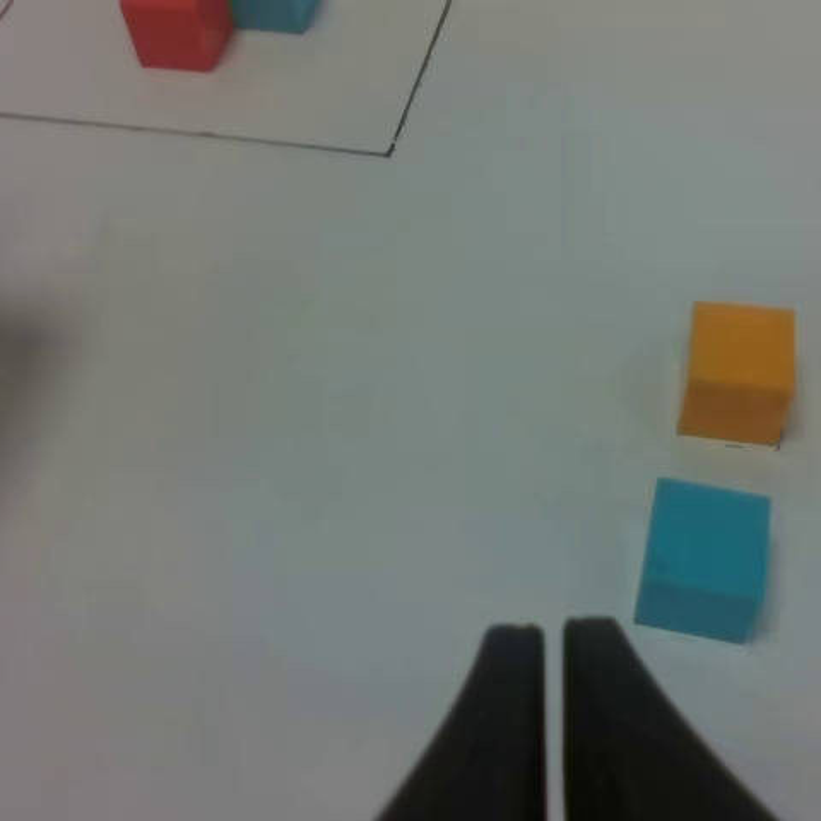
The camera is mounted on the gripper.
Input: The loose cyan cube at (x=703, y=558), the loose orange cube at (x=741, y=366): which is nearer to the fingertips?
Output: loose cyan cube
